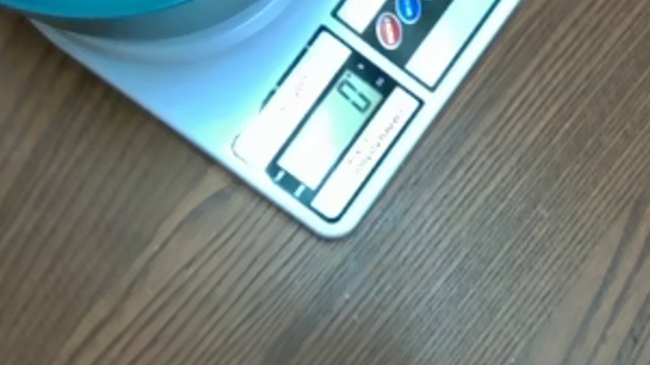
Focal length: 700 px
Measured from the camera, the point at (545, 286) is 12.1 inches away.
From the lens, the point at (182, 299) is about 12.4 inches away.
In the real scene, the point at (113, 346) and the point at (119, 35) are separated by 5.3 inches, point to point.
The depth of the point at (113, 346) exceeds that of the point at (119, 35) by 1.9 inches.
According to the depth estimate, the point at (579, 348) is 11.9 inches from the camera.
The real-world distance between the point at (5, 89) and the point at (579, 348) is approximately 11.2 inches.
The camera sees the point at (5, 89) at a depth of 13.2 inches.
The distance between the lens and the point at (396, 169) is 12.6 inches.
